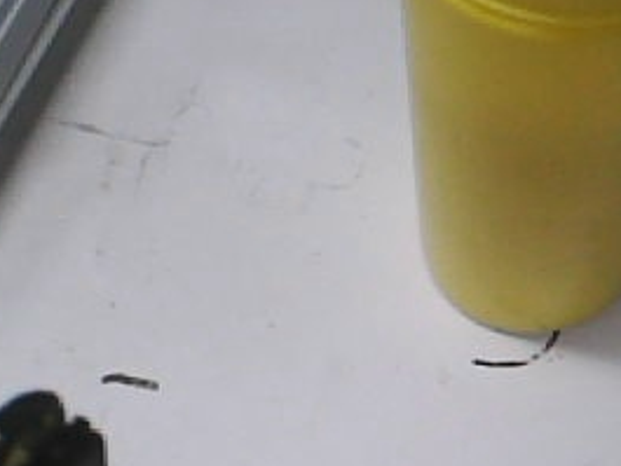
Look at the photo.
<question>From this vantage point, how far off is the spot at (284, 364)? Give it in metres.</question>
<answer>0.320</answer>
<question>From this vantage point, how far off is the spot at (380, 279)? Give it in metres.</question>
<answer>0.328</answer>
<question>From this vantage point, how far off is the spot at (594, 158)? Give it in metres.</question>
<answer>0.228</answer>
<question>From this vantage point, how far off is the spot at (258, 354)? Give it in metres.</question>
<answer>0.322</answer>
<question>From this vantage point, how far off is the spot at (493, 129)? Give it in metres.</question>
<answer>0.223</answer>
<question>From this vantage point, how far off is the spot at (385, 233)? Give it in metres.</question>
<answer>0.334</answer>
